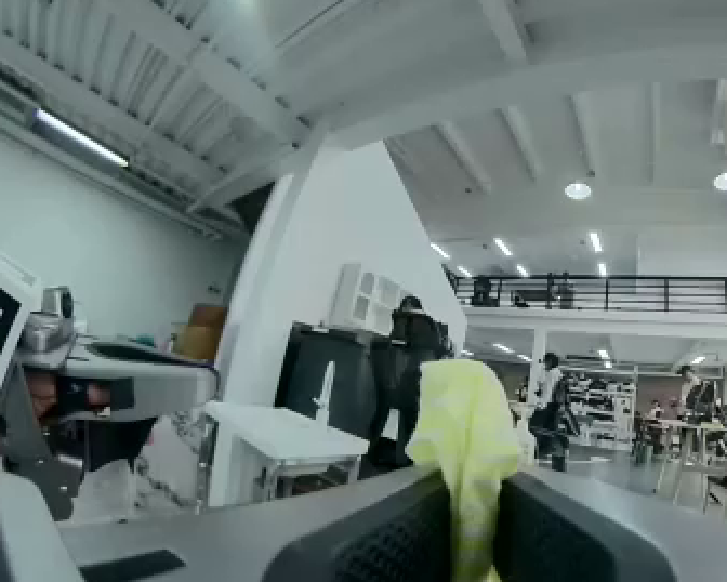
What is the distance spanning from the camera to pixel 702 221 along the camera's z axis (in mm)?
3902

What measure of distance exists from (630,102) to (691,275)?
3.488 meters

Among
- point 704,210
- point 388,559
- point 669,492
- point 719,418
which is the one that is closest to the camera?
point 388,559

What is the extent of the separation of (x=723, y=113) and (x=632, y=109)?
4.838 feet

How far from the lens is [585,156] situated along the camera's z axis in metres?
5.072

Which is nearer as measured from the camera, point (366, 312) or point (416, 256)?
point (366, 312)

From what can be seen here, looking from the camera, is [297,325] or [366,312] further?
[366,312]

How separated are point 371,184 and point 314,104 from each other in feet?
4.273

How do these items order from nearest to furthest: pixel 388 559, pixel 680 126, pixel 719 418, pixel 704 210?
pixel 388 559 < pixel 719 418 < pixel 680 126 < pixel 704 210

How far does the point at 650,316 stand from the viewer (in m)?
4.393

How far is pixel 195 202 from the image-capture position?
4257 mm

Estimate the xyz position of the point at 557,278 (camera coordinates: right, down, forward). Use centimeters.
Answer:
(405.1, -30.7, 608.9)

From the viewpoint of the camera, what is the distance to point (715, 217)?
3.714m

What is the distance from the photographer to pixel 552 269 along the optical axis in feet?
20.960

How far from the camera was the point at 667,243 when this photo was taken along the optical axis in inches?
176.19

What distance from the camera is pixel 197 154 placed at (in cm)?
359.2

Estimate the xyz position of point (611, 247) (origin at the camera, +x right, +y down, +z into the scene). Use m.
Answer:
(5.100, -0.995, 5.493)

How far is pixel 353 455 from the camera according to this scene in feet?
4.372

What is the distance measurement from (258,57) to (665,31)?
240.8 cm

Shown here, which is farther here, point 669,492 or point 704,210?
point 704,210

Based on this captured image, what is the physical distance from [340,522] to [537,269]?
7.641 metres

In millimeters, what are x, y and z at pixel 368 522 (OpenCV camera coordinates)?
(-2, 53, 68)

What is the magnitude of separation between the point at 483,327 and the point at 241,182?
535.8 centimetres
